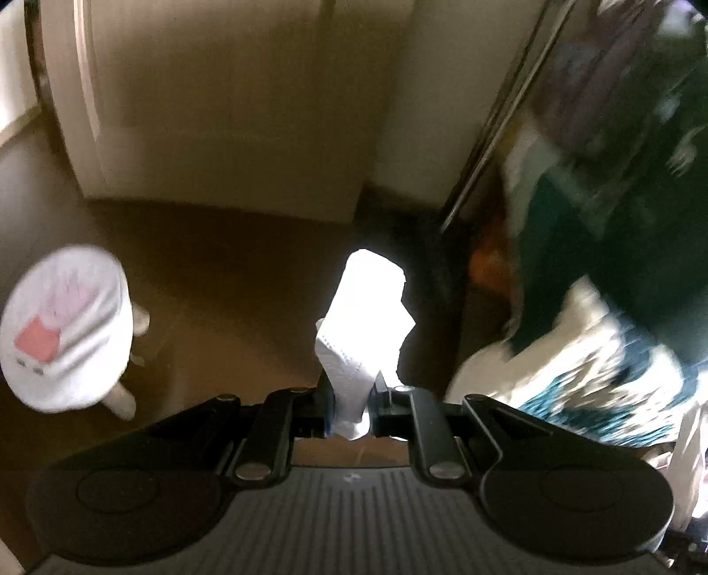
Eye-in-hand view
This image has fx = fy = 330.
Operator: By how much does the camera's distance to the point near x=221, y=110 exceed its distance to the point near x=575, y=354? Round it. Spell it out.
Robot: Twenty-nine centimetres
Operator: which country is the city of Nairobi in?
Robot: Kenya
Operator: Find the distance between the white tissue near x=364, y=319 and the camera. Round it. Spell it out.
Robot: Eleven centimetres
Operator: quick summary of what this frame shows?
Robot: A black gripper has a crumpled white tissue-like piece between its fingers above a brown floor, with a small round stool on the left, a pale panelled door or cabinet front behind and a pile of fabric on the right.
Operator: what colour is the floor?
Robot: Brown
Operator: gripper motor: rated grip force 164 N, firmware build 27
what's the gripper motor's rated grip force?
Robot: The gripper motor's rated grip force is 164 N.
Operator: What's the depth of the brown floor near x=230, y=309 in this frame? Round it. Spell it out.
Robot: Sixty-one centimetres
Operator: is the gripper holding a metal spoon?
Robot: No, there's no spoon in the gripper.
